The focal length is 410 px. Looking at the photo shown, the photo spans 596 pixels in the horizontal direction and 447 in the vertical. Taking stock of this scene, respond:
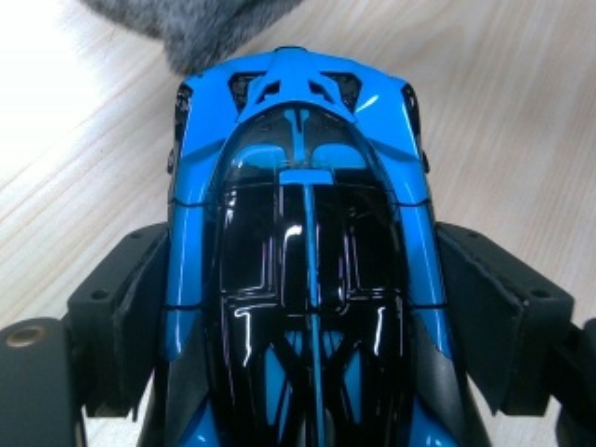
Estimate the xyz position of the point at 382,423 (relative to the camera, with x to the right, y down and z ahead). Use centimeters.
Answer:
(1.4, 3.4, 7.1)

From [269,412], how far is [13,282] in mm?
142

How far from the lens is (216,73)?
0.342ft

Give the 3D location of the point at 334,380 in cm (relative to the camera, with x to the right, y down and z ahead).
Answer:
(0.6, 2.7, 6.9)

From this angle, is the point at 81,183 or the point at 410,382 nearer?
the point at 410,382

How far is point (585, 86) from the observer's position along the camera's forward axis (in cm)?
23.6

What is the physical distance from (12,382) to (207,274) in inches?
1.45

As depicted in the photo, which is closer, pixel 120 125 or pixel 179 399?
pixel 179 399

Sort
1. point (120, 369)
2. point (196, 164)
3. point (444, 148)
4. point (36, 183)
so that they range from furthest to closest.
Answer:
point (444, 148) → point (36, 183) → point (196, 164) → point (120, 369)

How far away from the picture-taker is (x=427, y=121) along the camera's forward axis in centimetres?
21.4

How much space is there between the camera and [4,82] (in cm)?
20.2

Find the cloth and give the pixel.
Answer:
(192, 28)

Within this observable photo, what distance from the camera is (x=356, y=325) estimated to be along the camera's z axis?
0.239 feet

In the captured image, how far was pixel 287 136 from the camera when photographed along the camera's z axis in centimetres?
9.3

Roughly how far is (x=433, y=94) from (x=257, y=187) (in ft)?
0.57

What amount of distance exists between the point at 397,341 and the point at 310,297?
18 millimetres

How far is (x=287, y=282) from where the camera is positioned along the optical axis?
0.07 meters

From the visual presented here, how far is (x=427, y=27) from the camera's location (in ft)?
0.82
